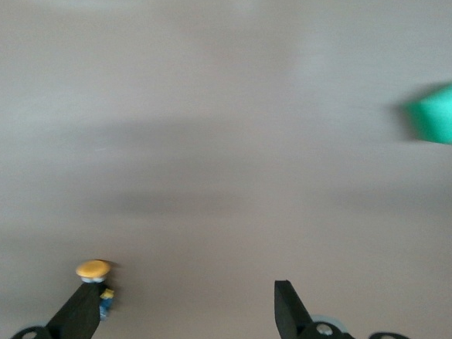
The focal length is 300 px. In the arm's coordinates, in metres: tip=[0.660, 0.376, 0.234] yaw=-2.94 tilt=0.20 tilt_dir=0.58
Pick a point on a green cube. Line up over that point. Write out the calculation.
Green cube: pixel (430, 113)
Spot straight below the gripper: (230, 186)
Offset right in the image ≈ 0.203 m
Offset up in the image ≈ 0.092 m
Image right, in the arm's axes = (cos(yaw), sin(yaw)) = (cos(-2.94), sin(-2.94)) = (-0.980, -0.200)
Image up, in the arm's axes = (-sin(yaw), cos(yaw)) = (0.200, -0.980)
Move = offset right × image right + offset up × image up = 0.203 × (-0.980, -0.200) + 0.092 × (0.200, -0.980) = (-0.181, -0.131) m
Goal = tip + move = (0.660, 0.376) + (-0.181, -0.131) = (0.479, 0.245) m
Distance to move = √((-0.181)² + (-0.131)²) = 0.223 m
Lined up already (within 0.02 m)? 0.223 ≥ 0.02, so no
